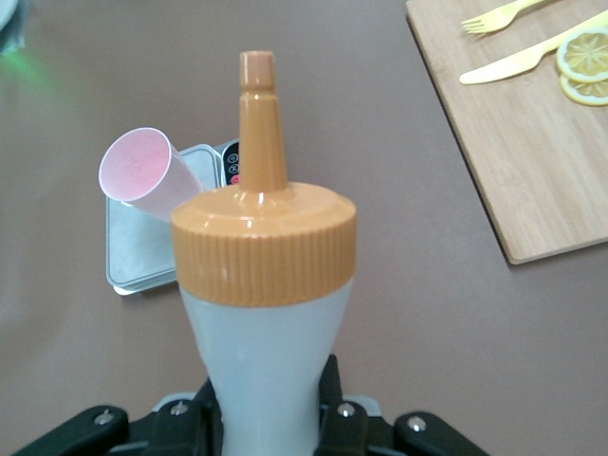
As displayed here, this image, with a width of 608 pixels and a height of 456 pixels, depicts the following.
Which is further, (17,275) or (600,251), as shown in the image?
(17,275)

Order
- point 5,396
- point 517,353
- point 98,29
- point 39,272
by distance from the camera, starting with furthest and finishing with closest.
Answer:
point 98,29
point 39,272
point 5,396
point 517,353

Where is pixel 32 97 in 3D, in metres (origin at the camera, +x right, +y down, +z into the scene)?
(-0.433, -0.208, 0.650)

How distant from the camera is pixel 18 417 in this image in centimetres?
46.4

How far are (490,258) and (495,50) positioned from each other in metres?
0.219

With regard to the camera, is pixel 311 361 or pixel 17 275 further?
pixel 17 275

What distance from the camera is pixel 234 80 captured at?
53.6 centimetres

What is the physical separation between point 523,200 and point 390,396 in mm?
212

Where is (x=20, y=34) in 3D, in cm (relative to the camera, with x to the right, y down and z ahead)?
(-49.9, -34.1, 71.9)

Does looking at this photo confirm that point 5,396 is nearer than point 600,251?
No

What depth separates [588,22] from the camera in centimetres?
39.2

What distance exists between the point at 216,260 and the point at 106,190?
0.321 m

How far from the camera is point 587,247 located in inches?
13.89

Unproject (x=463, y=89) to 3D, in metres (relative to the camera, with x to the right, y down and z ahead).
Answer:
(0.164, -0.143, 0.418)

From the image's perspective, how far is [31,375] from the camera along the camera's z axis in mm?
477

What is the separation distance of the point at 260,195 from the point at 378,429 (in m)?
0.073

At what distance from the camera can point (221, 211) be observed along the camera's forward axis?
98mm

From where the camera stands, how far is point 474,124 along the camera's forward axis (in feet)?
1.321

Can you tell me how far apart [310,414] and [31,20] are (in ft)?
2.890

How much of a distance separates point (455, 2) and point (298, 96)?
0.669 feet

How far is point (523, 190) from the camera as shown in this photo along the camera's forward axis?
1.210 ft

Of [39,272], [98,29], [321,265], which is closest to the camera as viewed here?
[321,265]

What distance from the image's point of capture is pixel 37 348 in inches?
19.15
